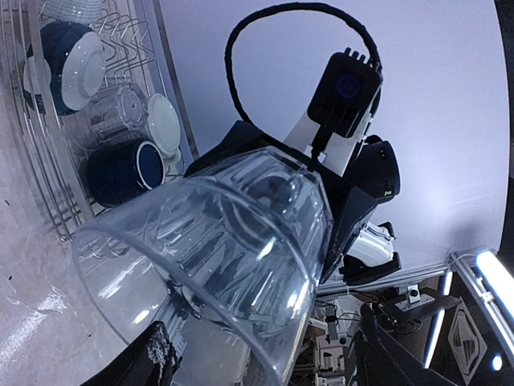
hand-frame displacement to the dark teal bowl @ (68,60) - left: 18.7cm / up: 11.0cm / forward: 18.9cm
the cream mug L-R distance from jaws - left: 14.4cm
forward gripper travel left to the cream mug - 36.1cm
